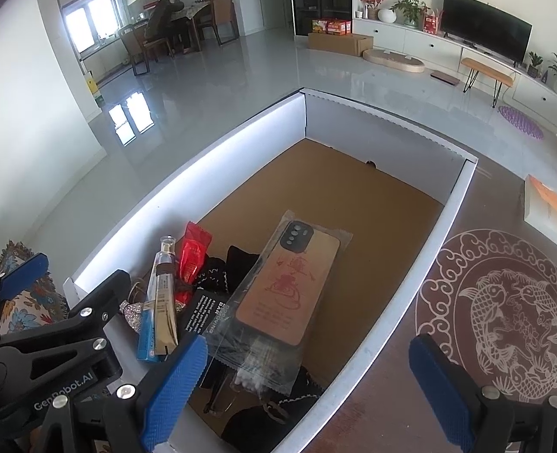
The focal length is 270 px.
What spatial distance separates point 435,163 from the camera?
1.143 feet

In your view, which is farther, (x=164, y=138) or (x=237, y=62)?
(x=237, y=62)

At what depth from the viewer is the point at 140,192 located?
4.807 feet

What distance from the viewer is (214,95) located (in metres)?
2.17

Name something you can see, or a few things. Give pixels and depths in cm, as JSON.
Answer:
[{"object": "red packet", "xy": [191, 255], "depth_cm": 31.4}, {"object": "white-walled cardboard box", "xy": [444, 229], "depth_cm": 23.9}, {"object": "bagged phone case", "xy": [289, 281], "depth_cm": 29.7}, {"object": "gold tube", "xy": [163, 298], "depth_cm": 28.6}, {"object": "table", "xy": [517, 311], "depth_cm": 25.7}, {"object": "box floor", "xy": [345, 182], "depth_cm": 43.3}]

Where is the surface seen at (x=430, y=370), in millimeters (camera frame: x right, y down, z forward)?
(55, 52, 76)

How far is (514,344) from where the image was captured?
23.1cm

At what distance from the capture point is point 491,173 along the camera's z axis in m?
0.43

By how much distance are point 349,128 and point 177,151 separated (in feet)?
4.99

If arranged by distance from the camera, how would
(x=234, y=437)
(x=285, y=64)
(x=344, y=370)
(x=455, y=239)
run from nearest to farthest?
1. (x=344, y=370)
2. (x=234, y=437)
3. (x=455, y=239)
4. (x=285, y=64)

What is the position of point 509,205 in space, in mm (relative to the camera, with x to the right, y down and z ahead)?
(445, -59, 374)

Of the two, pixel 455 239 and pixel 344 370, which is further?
pixel 455 239

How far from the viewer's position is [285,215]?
1.229 ft

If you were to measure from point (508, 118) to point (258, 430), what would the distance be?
2.77 m

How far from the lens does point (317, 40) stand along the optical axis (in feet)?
8.35

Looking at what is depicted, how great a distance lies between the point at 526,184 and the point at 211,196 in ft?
2.13

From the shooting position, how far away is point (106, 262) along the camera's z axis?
303 millimetres

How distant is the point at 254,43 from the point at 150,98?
5.788ft
